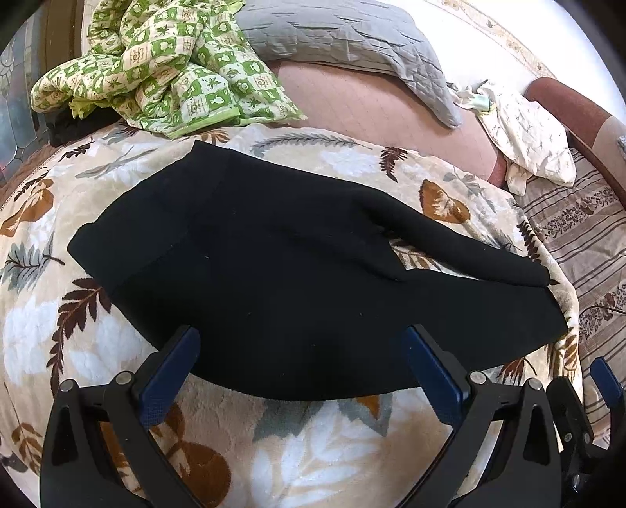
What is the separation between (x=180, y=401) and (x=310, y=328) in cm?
10.8

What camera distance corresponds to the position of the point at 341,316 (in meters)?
0.179

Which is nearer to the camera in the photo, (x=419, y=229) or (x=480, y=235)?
(x=419, y=229)

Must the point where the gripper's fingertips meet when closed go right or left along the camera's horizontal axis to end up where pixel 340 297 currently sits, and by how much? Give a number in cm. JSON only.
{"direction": "right", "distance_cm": 3.3}

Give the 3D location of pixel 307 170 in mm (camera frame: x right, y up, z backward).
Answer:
(10, 121, -329)

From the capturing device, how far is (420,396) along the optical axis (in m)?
0.153

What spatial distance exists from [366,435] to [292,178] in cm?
26.0

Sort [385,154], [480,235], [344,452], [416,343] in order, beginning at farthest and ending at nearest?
[385,154]
[480,235]
[344,452]
[416,343]

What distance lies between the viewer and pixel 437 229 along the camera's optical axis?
259 mm

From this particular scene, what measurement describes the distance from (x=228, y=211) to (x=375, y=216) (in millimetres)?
151

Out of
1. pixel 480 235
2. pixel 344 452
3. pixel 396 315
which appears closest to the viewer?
pixel 344 452

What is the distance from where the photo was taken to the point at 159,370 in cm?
7.0

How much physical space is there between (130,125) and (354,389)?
1.850 ft

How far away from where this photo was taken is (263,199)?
0.239m

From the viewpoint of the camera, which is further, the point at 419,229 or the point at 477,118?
the point at 477,118

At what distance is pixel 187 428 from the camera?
0.380 ft

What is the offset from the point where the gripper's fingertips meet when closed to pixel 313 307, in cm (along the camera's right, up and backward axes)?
(1.0, -0.5, -4.8)

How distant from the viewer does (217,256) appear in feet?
0.617

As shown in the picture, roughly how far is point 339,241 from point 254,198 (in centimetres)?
9.7

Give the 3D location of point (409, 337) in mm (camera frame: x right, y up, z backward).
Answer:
(50, -38, -98)

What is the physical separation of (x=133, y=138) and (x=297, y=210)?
1.203 feet

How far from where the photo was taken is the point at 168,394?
72 mm

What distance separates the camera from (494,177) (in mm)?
504

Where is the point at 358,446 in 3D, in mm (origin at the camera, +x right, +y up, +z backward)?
(40, -134, -125)

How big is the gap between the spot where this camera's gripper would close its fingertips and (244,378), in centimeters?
5.5

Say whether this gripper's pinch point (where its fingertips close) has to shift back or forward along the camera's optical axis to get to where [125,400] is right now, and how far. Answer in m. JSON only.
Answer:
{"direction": "back", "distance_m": 0.080}
